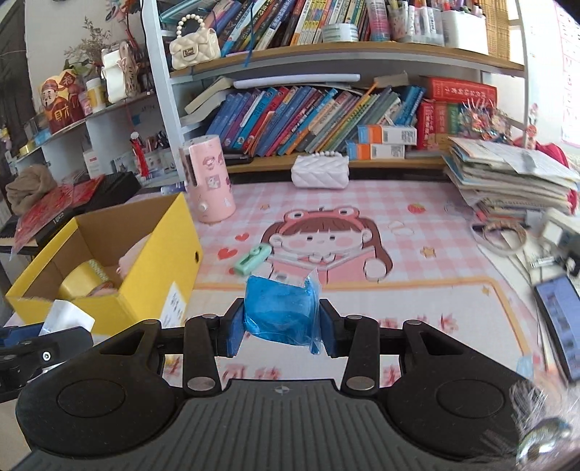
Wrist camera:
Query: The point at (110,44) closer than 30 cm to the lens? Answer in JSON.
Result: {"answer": false}
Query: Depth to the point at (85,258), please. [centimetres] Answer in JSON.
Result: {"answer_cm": 41.5}
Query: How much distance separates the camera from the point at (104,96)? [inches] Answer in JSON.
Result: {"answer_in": 27.6}
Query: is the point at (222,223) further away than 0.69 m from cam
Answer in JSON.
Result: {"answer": false}
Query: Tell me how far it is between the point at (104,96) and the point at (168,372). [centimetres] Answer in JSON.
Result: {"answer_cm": 93.3}
